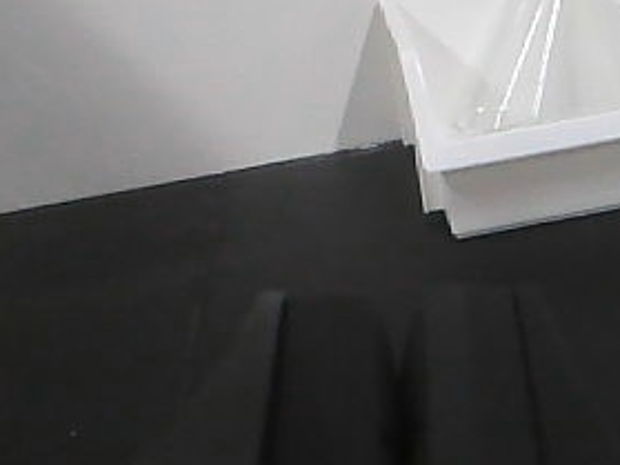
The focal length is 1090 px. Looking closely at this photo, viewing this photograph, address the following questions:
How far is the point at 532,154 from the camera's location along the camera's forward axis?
1.956 ft

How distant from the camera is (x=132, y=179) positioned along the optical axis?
84.3 cm

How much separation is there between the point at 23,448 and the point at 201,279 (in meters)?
0.162

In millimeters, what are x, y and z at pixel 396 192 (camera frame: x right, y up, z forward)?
(57, 26, 725)

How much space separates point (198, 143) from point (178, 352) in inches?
11.28

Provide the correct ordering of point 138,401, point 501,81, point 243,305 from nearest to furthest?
point 138,401, point 243,305, point 501,81

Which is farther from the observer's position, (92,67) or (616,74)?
(92,67)

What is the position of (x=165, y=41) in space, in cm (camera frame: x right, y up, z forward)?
(-10.6, 14.0, 80.4)

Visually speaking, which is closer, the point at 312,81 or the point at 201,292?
the point at 201,292

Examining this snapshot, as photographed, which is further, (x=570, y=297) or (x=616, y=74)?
(x=616, y=74)

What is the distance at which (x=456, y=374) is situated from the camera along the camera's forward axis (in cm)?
9.7

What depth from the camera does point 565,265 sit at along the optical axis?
585 millimetres

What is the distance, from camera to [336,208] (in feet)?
2.359

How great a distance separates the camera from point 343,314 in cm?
10.9

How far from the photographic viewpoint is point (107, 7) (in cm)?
79.3

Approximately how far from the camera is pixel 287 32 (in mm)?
806

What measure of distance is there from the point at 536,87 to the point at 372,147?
134mm

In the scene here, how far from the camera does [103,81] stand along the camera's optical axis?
0.814 meters

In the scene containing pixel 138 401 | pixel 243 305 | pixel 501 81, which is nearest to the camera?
pixel 138 401

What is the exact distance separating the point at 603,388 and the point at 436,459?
41.0 centimetres

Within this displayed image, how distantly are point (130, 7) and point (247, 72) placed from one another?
0.319 ft

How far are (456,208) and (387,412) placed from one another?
1.773ft

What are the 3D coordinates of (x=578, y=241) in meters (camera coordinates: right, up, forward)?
(0.150, -0.005, 0.610)
